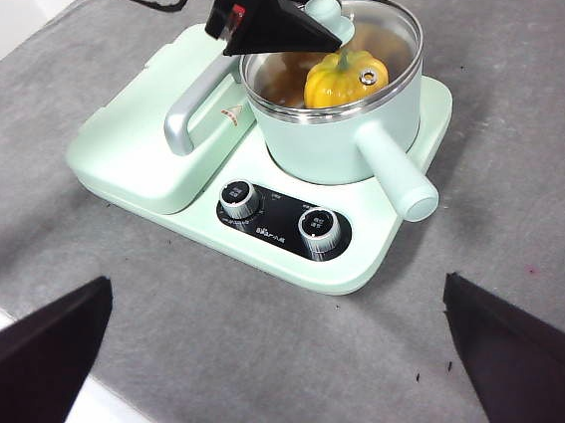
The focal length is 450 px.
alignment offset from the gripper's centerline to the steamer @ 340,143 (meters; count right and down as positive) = (+0.05, +0.03)
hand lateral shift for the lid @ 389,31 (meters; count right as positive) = +0.10
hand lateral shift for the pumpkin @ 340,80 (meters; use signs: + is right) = +0.06
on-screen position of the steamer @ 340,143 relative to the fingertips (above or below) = above
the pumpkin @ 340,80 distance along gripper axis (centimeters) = 32
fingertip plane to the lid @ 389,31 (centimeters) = 31
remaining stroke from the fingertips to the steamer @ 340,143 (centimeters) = 25
